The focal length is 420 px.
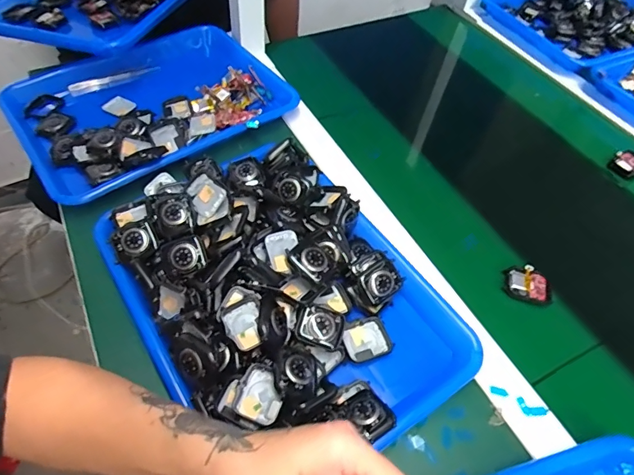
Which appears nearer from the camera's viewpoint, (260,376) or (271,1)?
(260,376)

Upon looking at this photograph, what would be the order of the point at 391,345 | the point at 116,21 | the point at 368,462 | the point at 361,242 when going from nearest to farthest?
the point at 368,462 < the point at 391,345 < the point at 361,242 < the point at 116,21

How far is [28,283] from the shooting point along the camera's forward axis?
114.8 cm

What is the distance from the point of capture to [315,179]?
46.8 centimetres

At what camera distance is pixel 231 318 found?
362 mm

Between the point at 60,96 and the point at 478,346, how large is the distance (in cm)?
60.8

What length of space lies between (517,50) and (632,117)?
20.7 cm

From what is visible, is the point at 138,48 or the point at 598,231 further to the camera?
the point at 598,231

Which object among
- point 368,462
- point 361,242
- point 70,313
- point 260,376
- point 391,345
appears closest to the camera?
point 368,462

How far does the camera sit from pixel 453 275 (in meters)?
0.878

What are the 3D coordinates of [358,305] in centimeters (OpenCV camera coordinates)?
(3.9, 6.5, 40.4)

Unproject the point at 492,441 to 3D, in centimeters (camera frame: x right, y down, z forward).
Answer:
(14.5, 16.9, 35.9)

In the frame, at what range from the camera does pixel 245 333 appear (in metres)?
0.360

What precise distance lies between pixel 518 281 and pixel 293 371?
26.3 cm

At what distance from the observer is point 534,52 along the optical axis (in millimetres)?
723

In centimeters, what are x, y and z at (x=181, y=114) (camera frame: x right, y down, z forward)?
(-17.9, -16.2, 54.5)

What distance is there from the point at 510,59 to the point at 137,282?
71.2cm

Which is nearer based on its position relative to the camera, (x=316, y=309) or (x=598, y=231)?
(x=316, y=309)

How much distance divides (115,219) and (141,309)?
0.329ft

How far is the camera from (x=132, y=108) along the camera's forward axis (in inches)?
22.32

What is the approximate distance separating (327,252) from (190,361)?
0.520 ft

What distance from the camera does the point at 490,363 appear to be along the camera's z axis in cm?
40.6

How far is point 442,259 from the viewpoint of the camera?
2.857ft
